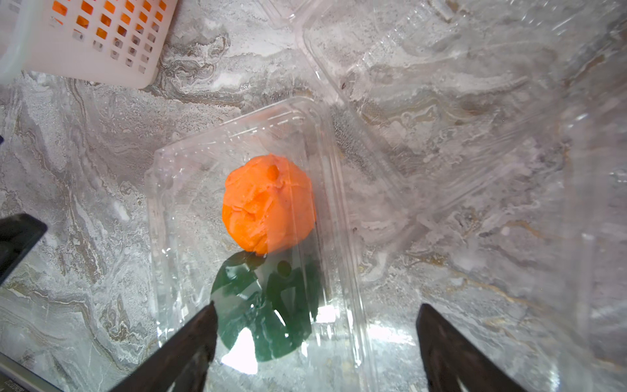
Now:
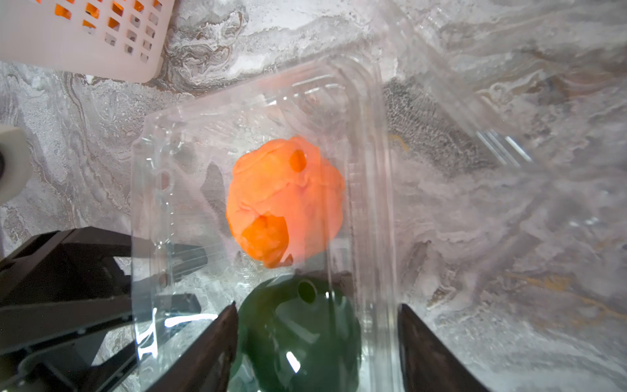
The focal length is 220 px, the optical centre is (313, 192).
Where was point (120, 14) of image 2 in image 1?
[124, 34]
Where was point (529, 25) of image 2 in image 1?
[428, 71]
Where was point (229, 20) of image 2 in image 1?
[215, 43]
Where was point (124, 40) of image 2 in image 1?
[126, 55]
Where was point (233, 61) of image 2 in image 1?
[216, 77]
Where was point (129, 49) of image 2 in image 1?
[130, 62]
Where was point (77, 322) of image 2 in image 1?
moved
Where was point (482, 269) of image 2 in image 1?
[390, 250]
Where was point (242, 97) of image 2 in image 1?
[222, 107]
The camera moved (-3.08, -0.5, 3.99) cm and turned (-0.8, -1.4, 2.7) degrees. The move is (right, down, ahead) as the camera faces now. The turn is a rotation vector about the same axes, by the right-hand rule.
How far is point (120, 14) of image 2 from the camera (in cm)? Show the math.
Same point in image 1: (124, 34)
Lens distortion: small, but non-square pixels can throw off triangulation
Depth by eye ≈ 16.5 cm
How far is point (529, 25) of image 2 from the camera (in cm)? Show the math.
Same point in image 1: (428, 71)
Lens distortion: small, but non-square pixels can throw off triangulation
Depth by eye ≈ 11.6 cm
